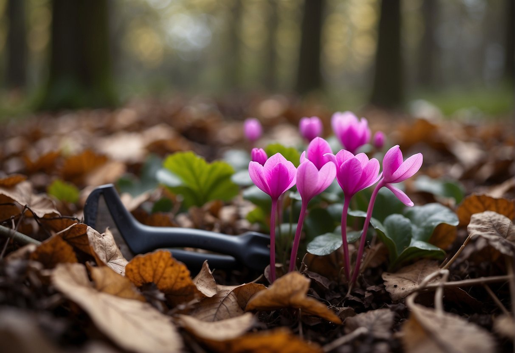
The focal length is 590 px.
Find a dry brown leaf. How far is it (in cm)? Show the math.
Pixel: (290, 298)
Opposite edges: (257, 292), (339, 317)
Size in pixels = √((339 − 257)² + (317 − 292)²) = 86 px
Physical size ≈ 5.8 cm
Depth = focal length × physical size / size in pixels = 590 × 5.8 / 86 = 39.8 cm
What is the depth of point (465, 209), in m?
0.547
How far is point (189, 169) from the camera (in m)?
0.619
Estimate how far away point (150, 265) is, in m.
0.421
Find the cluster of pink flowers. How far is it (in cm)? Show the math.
Pixel: (327, 172)
Opposite edges: (270, 195), (420, 153)
Size in pixels = √((420 − 270)² + (195 − 153)²) = 156 px
Physical size ≈ 11.3 cm
Depth = focal length × physical size / size in pixels = 590 × 11.3 / 156 = 42.7 cm
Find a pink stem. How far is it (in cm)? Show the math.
Pixel: (365, 232)
Opposite edges: (350, 289), (379, 180)
Size in pixels = √((379 − 350)² + (289 − 180)²) = 113 px
Physical size ≈ 8.7 cm
Depth = focal length × physical size / size in pixels = 590 × 8.7 / 113 = 45.4 cm
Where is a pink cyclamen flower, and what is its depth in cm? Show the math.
Pixel: (274, 188)
Opposite edges: (272, 282), (275, 153)
Size in pixels = √((275 − 272)² + (282 − 153)²) = 129 px
Physical size ≈ 9.2 cm
Depth = focal length × physical size / size in pixels = 590 × 9.2 / 129 = 42.1 cm
